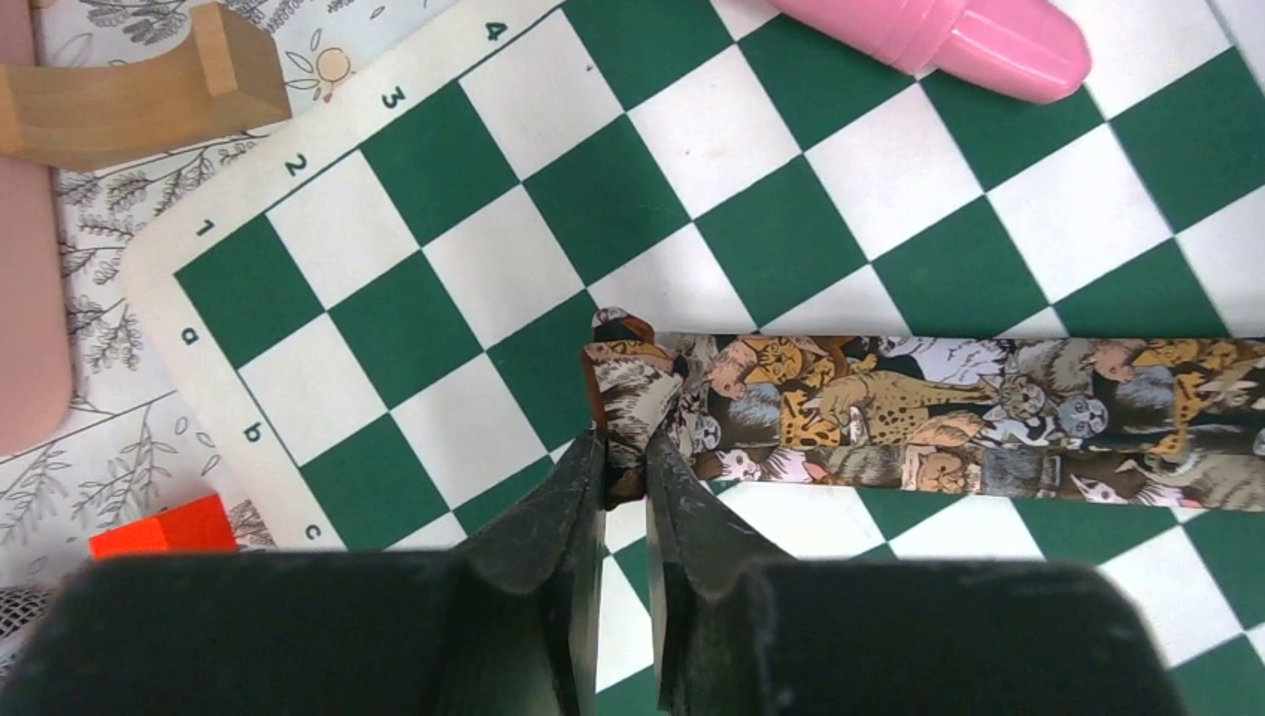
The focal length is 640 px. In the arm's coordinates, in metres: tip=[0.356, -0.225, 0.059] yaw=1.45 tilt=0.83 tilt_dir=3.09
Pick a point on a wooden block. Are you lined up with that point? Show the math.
Wooden block: at (191, 528)
Going straight down, the gripper lands at: (638, 419)
Offset right in the picture ≈ -0.138 m
Offset up in the picture ≈ -0.035 m
Picture right, in the arm's axes = (cos(yaw), sin(yaw)) = (cos(1.45), sin(1.45)) = (0.121, 0.993)
Picture up, in the arm's axes = (-sin(yaw), cos(yaw)) = (-0.993, 0.121)
Move = offset right × picture right + offset up × picture up = -0.138 × (0.121, 0.993) + (-0.035) × (-0.993, 0.121) = (0.018, -0.141) m
Target = tip + move = (0.356, -0.225) + (0.018, -0.141) = (0.374, -0.366) m
Distance to move = √(0.018² + (-0.141)²) = 0.142 m
Lined up (within 0.02 m)? 0.142 ≥ 0.02, so no
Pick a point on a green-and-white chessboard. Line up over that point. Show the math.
Green-and-white chessboard: at (657, 157)
Going straight down, the gripper lands at: (638, 419)
Offset right in the picture ≈ 0.006 m
Offset up in the picture ≈ 0.077 m
Picture right, in the arm's axes = (cos(yaw), sin(yaw)) = (cos(1.45), sin(1.45)) = (0.121, 0.993)
Picture up, in the arm's axes = (-sin(yaw), cos(yaw)) = (-0.993, 0.121)
Move = offset right × picture right + offset up × picture up = 0.006 × (0.121, 0.993) + 0.077 × (-0.993, 0.121) = (-0.076, 0.015) m
Target = tip + move = (0.356, -0.225) + (-0.076, 0.015) = (0.280, -0.210) m
Distance to move = √((-0.076)² + 0.015²) = 0.077 m
Lined up already (within 0.02 m)? 0.077 ≥ 0.02, so no
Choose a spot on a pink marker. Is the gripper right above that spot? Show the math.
Pink marker: at (1003, 44)
Going straight down, the gripper lands at: (638, 419)
Offset right in the picture ≈ 0.091 m
Offset up in the picture ≈ 0.097 m
Picture right, in the arm's axes = (cos(yaw), sin(yaw)) = (cos(1.45), sin(1.45)) = (0.121, 0.993)
Picture up, in the arm's axes = (-sin(yaw), cos(yaw)) = (-0.993, 0.121)
Move = offset right × picture right + offset up × picture up = 0.091 × (0.121, 0.993) + 0.097 × (-0.993, 0.121) = (-0.085, 0.102) m
Target = tip + move = (0.356, -0.225) + (-0.085, 0.102) = (0.271, -0.123) m
Distance to move = √((-0.085)² + 0.102²) = 0.133 m
Lined up (within 0.02 m)? 0.133 ≥ 0.02, so no
